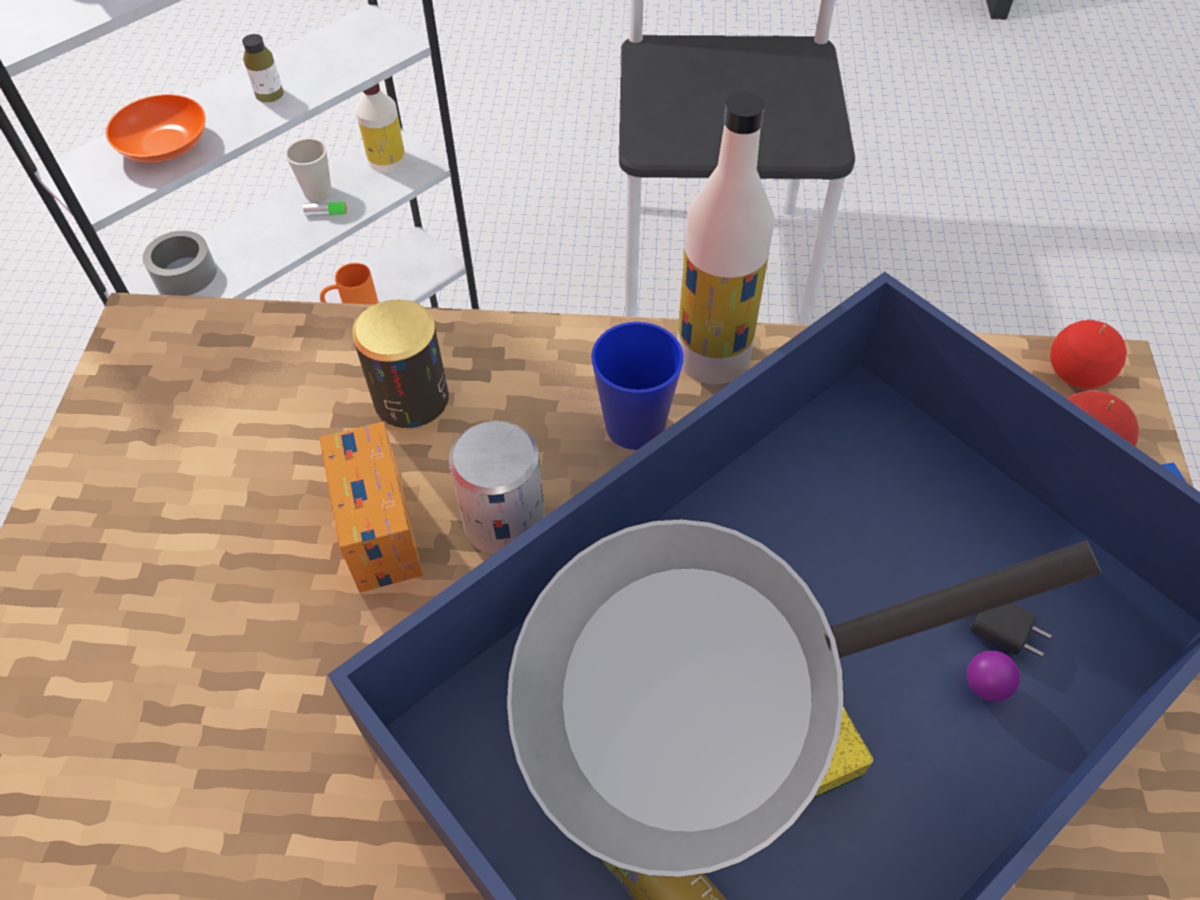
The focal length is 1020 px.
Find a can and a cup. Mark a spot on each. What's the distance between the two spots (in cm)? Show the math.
Can: pixel (401, 363), depth: about 90.9 cm
Cup: pixel (636, 369), depth: about 97.1 cm
Difference across the image: about 21.1 cm
Depth difference = 97.1 - 90.9 = 6.2 cm
Straight-line distance = sqrt(difference across the image^2 + depth difference^2) = sqrt(21.1^2 + 6.2^2) = 22.0 cm
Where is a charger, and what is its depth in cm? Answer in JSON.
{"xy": [1008, 628], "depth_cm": 84.1}
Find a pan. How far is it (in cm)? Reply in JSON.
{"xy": [702, 688], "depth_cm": 73.7}
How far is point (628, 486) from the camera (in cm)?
83.9
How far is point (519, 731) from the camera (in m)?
0.736
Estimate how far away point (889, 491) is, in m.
0.943
